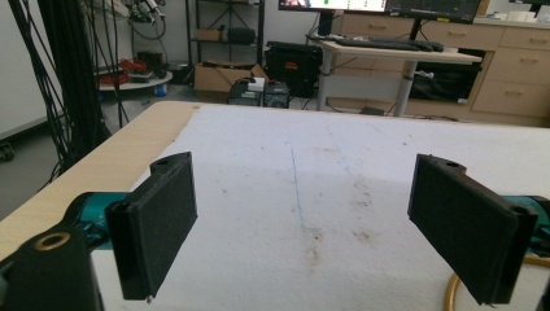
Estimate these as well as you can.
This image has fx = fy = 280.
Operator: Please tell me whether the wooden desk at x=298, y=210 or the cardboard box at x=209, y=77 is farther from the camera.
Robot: the cardboard box
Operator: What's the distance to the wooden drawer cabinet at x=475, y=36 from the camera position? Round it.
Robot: 240 centimetres
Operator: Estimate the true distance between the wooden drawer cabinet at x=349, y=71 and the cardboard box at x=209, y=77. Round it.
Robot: 126 centimetres
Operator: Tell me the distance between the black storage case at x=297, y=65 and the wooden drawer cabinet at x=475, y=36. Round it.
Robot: 156 centimetres
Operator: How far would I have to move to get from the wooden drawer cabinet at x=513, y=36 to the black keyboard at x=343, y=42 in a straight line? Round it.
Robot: 192 centimetres
